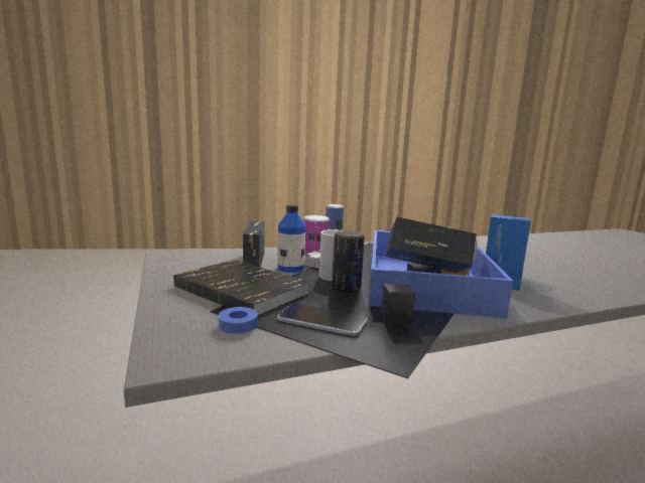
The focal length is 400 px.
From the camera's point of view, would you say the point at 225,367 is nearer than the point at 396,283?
Yes

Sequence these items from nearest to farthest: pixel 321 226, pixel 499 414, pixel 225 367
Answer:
pixel 225 367
pixel 321 226
pixel 499 414

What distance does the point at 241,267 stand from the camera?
90.6cm

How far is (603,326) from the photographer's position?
7.281ft

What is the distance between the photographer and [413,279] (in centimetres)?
75.6

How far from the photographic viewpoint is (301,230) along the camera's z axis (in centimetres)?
95.8

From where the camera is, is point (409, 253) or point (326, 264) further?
point (326, 264)

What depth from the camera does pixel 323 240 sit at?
0.91 metres

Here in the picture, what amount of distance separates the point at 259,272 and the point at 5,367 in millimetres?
1409

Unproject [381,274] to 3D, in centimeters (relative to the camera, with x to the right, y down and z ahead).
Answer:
(11.4, 6.3, 76.2)

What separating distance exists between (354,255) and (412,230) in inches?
5.10

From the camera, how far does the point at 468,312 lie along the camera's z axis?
755mm

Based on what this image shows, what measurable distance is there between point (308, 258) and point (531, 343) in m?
1.52

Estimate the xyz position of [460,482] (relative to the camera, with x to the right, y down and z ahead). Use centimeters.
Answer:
(39.2, 68.8, 112.8)

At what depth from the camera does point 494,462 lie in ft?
3.96

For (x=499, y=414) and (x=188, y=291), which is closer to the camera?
(x=188, y=291)

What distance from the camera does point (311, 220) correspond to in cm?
107.6

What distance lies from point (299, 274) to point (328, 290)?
12.3 cm

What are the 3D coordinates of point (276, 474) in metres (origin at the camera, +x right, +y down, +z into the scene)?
(-0.131, 0.665, 1.129)

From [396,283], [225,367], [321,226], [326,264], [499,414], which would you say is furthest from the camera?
[499,414]

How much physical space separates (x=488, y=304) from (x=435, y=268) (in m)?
0.14

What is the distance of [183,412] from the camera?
1373 millimetres

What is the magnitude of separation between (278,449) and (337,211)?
754mm
